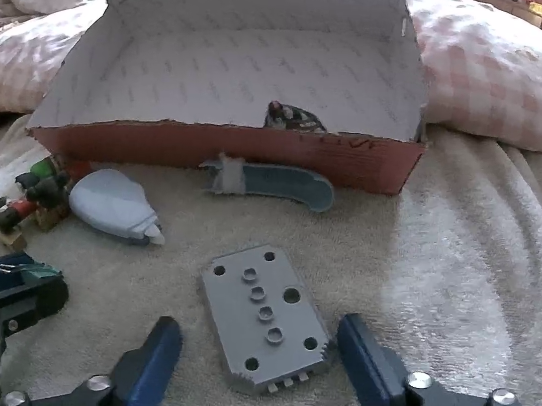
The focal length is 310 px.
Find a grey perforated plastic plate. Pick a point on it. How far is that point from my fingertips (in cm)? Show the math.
Where the fingertips would meet: pixel (262, 327), depth ~ 12.9 cm
Grey perforated plastic plate: pixel (275, 340), depth ~ 11.1 cm
Ahead = object depth - fingertip depth = 11.1 - 12.9 = -1.8 cm
Right of the fingertips ~ 0.5 cm
Down from the fingertips ~ 0.0 cm
Straight-line distance = sqrt(ahead**2 + right**2 + down**2) = sqrt((-1.8)**2 + 0.5**2 + 0.0**2) = 1.9 cm
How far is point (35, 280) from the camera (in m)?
0.12
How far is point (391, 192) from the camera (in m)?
0.17
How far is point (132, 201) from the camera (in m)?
0.16
